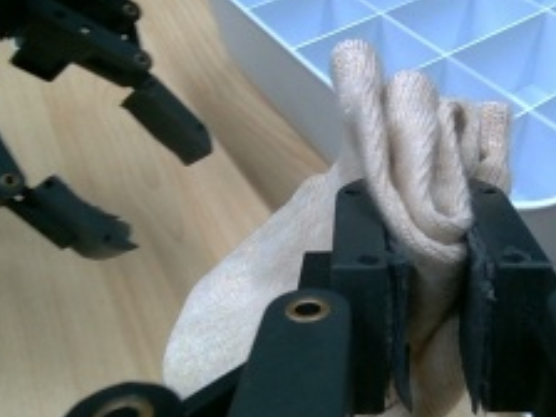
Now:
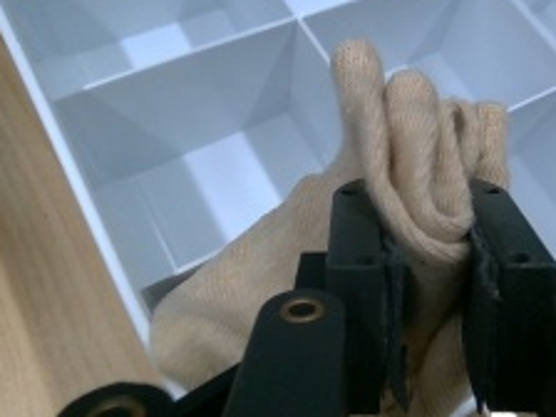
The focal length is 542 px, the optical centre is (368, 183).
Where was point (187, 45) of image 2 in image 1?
hidden
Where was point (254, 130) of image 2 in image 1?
hidden
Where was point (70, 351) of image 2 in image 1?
hidden
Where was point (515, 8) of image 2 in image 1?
out of view
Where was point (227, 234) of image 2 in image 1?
hidden
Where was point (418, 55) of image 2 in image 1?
[520, 83]
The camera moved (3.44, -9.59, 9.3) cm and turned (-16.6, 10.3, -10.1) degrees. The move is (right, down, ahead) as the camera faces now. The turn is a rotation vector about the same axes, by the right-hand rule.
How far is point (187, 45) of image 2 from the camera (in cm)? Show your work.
Match in image 1: hidden, so can't triangulate
Depth: about 23.0 cm
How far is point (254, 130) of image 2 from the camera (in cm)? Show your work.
Match in image 1: hidden, so can't triangulate
Depth: about 21.8 cm
